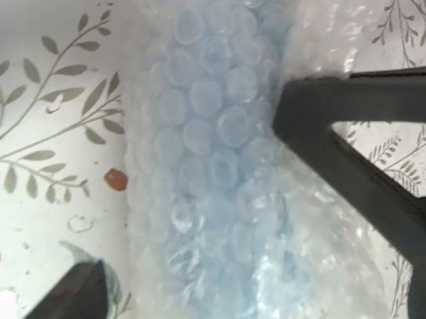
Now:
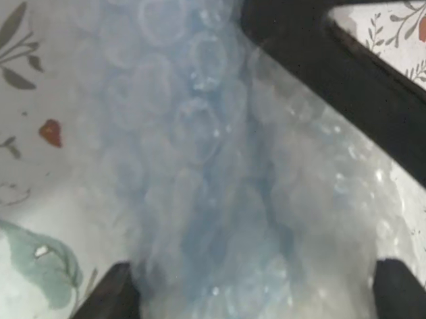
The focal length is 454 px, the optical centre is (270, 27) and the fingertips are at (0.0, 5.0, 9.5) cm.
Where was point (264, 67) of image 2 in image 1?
[286, 158]
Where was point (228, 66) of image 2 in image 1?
[269, 158]
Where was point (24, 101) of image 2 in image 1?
[97, 153]
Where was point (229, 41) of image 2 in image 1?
[269, 141]
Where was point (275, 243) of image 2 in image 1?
[291, 280]
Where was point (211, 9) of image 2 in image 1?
[263, 122]
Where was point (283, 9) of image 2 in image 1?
[302, 122]
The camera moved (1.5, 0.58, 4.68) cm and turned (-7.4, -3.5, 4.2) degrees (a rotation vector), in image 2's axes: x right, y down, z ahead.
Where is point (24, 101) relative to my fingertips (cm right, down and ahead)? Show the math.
In image 1: (97, 153)
Lens distortion: small
Without the rotation = (97, 153) rotated by (7.4, 3.5, -4.2) degrees = (139, 100)
Parallax in x = 139 - 24 = 115 px
Pixels from centre = 139 - 270 = -131 px
Depth = (focal length * move right - pixels from centre * move ahead) / parallax = (454 * 1.5 - (-131) * 4.68) / 115 = (681 - (-613.08)) / 115 = 1294.08 / 115 = 11.3 cm
Right of the camera = (x - centre x) * depth / focal length = (24 - 270) * 11.3 / 454 = -6.1 cm
Down from the camera = (y - centre y) * depth / focal length = (101 - 27) * 11.3 / 454 = 1.8 cm
Offset = (right, down, depth) - fingertips = (-6.1, 1.8, 11.3) - (0.0, 5.0, 9.5) = (-6.1, -3.2, 1.8) cm
Between the fingers? no
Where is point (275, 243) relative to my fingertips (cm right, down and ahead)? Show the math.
In image 1: (291, 280)
Lens distortion: small, but non-square pixels can throw off triangulation
Depth by eye ~ 9.6 cm
Right of the camera ~ 0.1 cm
Down from the camera ~ 4.3 cm
Offset = (right, down, depth) - fingertips = (0.1, 4.3, 9.6) - (0.0, 5.0, 9.5) = (0.1, -0.7, 0.1) cm
Between the fingers? yes
